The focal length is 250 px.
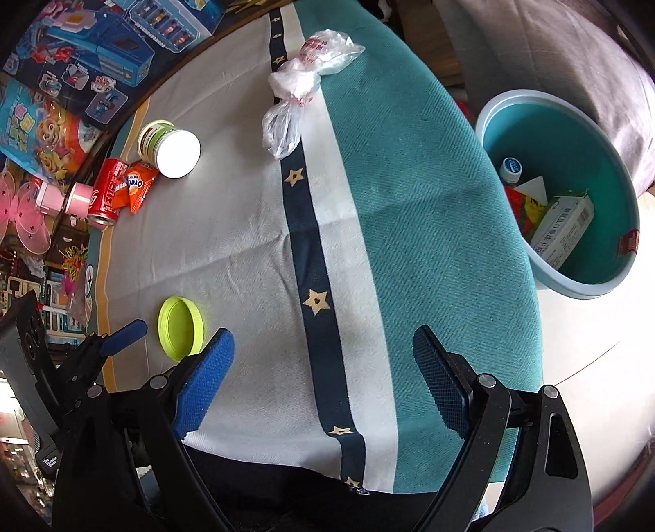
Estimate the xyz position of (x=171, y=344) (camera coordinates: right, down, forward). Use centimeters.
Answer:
(-13.9, 7.3, 19.0)

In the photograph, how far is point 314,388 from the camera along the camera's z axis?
0.459 ft

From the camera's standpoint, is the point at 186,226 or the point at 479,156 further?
the point at 186,226

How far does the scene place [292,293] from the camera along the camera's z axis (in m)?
0.158

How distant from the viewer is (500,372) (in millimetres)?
106

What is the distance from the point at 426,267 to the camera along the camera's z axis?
0.436ft

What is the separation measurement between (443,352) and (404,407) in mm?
61

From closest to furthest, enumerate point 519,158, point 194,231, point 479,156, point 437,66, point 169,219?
1. point 479,156
2. point 194,231
3. point 169,219
4. point 519,158
5. point 437,66

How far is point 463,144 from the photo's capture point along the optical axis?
135mm

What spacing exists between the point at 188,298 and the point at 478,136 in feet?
0.983

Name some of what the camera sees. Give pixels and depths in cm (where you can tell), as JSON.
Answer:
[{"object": "lid", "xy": [180, 323], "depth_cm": 18.9}, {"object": "teal bin", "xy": [553, 135]}, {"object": "round table", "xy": [430, 205], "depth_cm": 13.8}]

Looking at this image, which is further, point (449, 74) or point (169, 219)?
point (449, 74)

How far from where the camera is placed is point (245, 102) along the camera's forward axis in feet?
0.718

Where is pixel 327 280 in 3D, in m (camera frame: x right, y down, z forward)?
(0.002, 0.010, 0.152)

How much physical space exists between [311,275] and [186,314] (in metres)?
0.119

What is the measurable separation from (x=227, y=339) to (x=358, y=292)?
0.253ft

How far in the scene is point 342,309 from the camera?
0.145 meters

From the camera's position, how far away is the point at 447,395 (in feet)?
0.237
